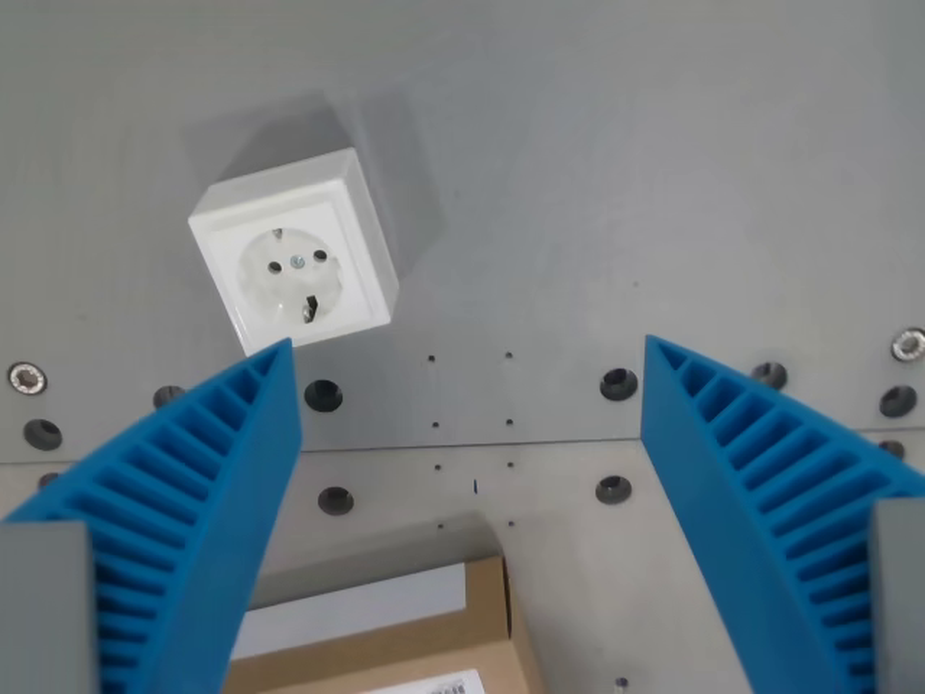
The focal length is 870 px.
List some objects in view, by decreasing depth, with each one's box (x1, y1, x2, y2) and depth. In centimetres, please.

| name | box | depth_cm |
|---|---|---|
| brown cardboard box | [223, 557, 545, 694] | 40.3 |
| white power socket | [189, 149, 399, 354] | 34.5 |

